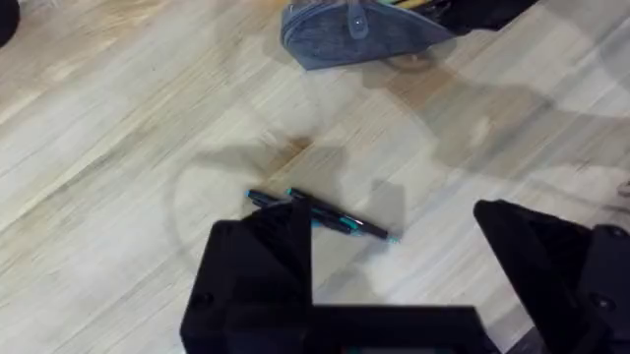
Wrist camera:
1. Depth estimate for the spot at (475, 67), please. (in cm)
roughly 45.2 cm
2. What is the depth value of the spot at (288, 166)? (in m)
roughly 0.424 m
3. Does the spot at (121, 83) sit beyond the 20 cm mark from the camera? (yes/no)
yes
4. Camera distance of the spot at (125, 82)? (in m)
roughly 0.405 m
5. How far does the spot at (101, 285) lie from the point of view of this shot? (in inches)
roughly 15.7 in
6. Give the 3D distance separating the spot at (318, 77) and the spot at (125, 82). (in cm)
roughly 22.0 cm
